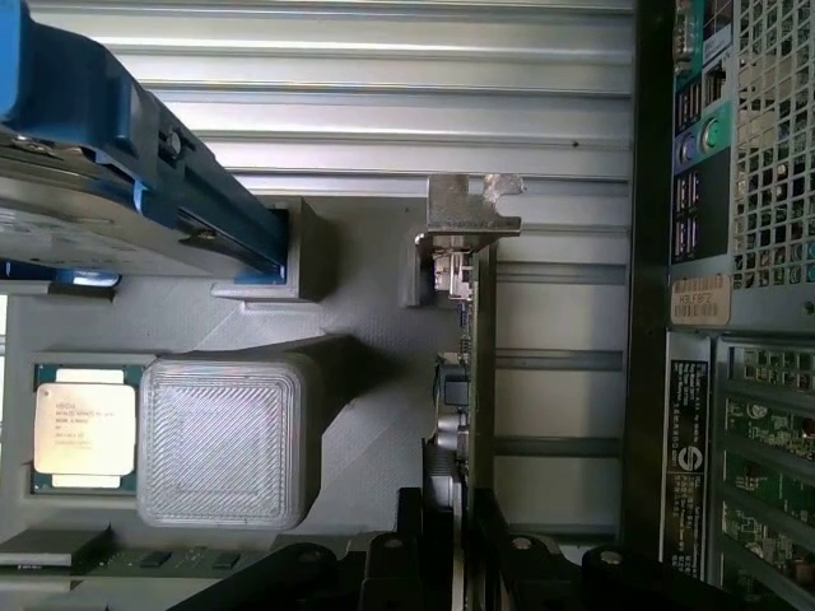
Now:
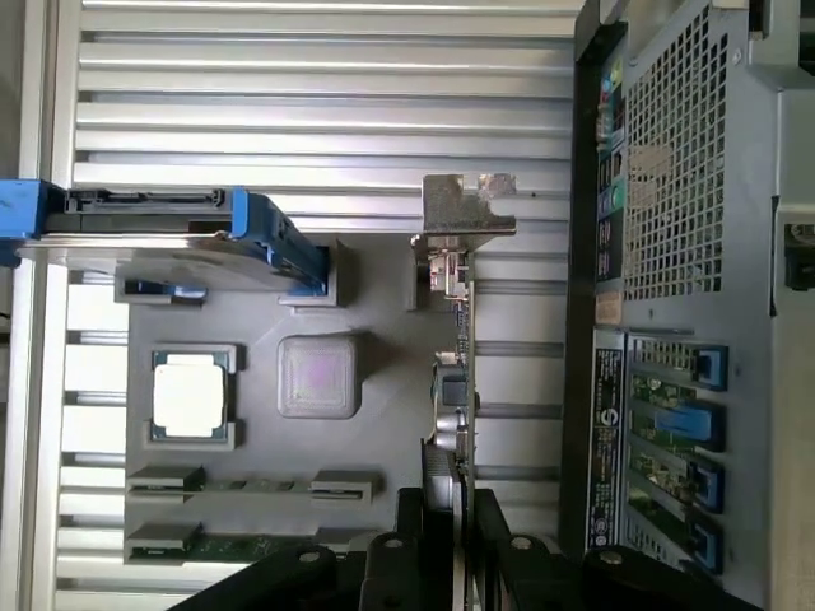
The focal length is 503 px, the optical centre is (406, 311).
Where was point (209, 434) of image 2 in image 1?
[116, 484]
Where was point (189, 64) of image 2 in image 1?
out of view
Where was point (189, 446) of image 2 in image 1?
[86, 501]
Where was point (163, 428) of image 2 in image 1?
[48, 475]
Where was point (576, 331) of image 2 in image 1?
[640, 335]
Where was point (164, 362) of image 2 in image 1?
[52, 379]
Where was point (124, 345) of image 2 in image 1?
[0, 354]
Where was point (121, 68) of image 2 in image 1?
out of view
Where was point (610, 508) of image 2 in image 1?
hidden
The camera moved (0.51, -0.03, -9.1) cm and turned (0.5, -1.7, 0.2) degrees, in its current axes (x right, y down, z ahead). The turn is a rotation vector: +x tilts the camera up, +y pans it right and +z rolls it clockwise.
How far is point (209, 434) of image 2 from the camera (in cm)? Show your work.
Match in image 1: (116, 484)
Lens distortion: small
Without the rotation = (116, 484) rotated by (-0.5, 1.7, -0.2) degrees = (135, 487)
Parallax in x = 135 - 209 = -74 px
Pixels from centre = 135 - 406 = -271 px
Depth = (focal length * move right - pixels from centre * move ahead) / parallax = (503 * 0.51 - (-271) * (-9.1)) / (-74) = (256.53 - 2466.1) / (-74) = -2209.57 / (-74) = 29.9 cm
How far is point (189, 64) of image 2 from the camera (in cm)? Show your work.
Match in image 1: out of view, so can't triangulate
Depth: about 32.6 cm
